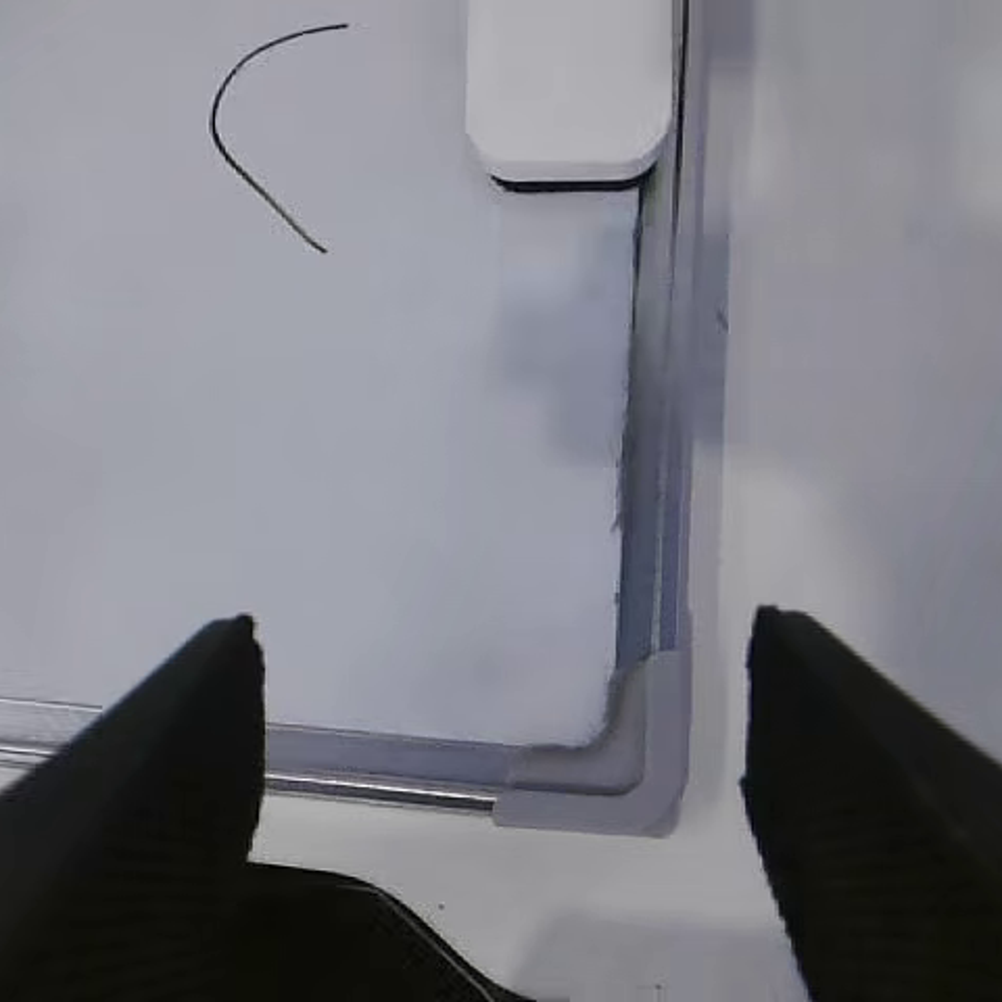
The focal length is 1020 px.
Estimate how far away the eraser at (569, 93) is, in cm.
29.9
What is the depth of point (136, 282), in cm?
32.5
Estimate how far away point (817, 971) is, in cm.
9.9
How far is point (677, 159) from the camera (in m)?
0.319
